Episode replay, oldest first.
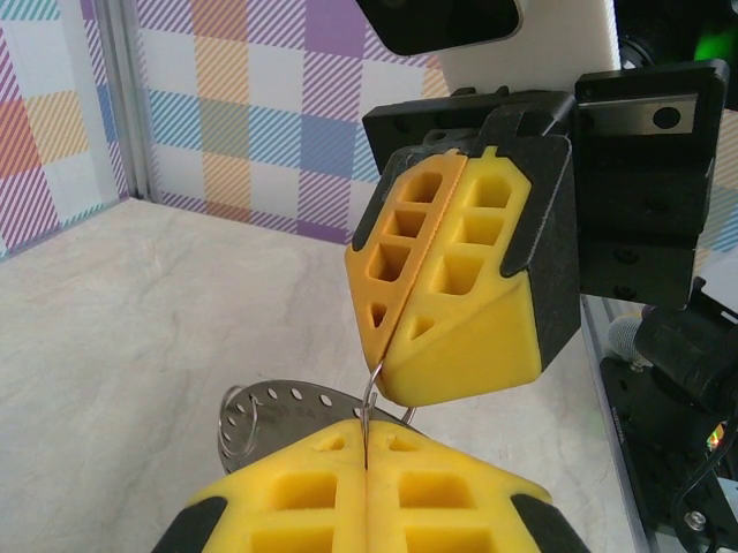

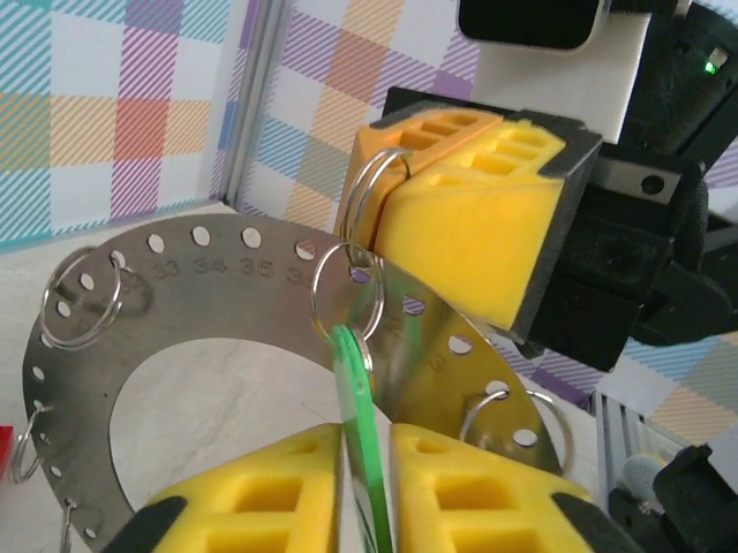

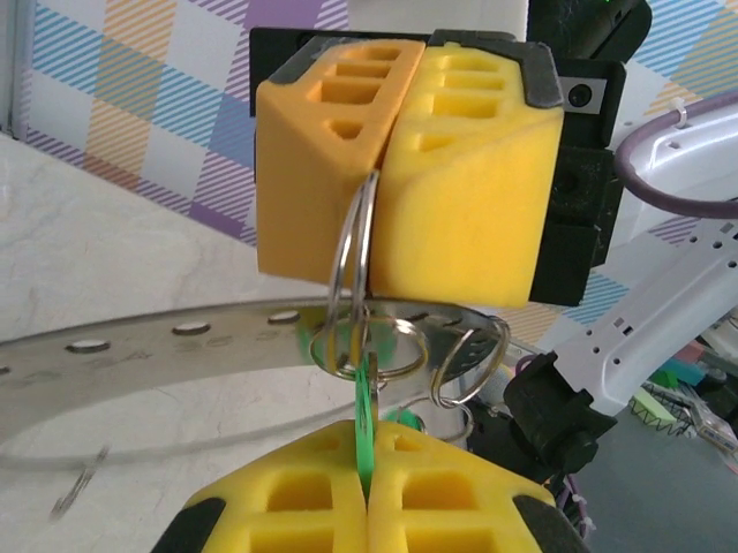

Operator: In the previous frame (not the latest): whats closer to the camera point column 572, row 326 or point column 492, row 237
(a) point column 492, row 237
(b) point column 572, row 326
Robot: a
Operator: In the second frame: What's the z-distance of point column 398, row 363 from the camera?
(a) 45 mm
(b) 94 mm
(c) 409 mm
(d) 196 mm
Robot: b
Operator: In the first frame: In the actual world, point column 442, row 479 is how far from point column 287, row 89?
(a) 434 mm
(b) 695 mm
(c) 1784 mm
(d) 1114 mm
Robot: b
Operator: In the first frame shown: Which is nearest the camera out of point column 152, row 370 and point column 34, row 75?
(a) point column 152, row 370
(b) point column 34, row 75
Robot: a
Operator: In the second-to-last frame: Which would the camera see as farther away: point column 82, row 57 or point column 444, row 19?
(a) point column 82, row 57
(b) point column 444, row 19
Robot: b
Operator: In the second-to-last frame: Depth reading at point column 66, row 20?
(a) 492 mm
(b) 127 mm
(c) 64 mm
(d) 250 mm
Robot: a
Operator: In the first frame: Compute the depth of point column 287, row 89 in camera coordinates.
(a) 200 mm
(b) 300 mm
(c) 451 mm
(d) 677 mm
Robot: d
